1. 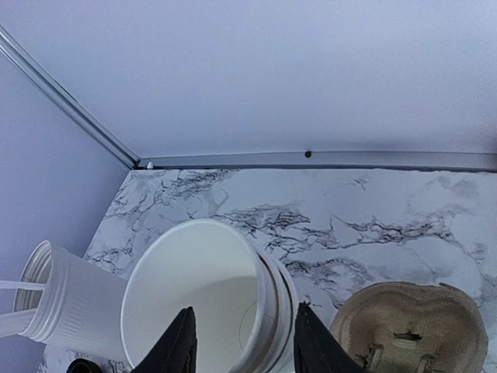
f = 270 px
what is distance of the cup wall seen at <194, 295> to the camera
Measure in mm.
157 mm
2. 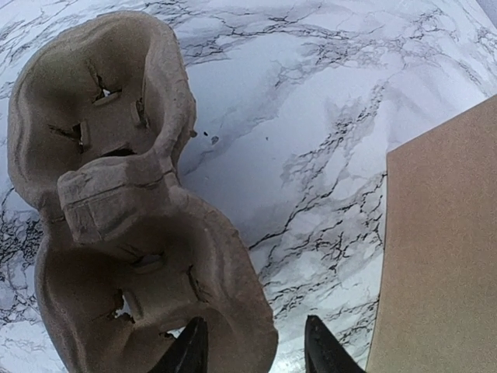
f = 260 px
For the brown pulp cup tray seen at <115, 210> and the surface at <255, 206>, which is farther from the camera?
the surface at <255, 206>
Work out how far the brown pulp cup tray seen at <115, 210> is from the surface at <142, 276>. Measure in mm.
56 mm
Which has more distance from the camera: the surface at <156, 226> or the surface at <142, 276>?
the surface at <142, 276>
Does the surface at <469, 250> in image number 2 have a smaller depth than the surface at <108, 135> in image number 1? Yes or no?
yes
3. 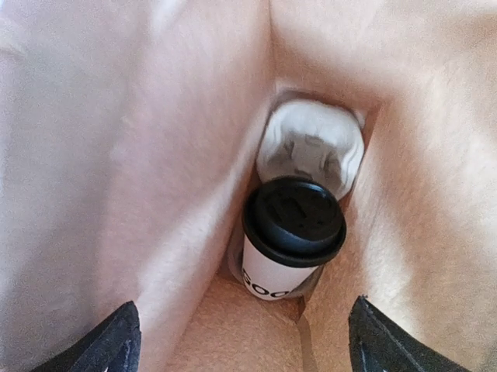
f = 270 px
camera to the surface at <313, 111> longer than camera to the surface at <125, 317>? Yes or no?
yes
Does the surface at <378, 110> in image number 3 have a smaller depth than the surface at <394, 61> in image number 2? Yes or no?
no
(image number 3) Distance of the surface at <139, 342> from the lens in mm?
90 mm
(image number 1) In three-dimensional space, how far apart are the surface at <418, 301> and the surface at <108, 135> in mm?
614 mm
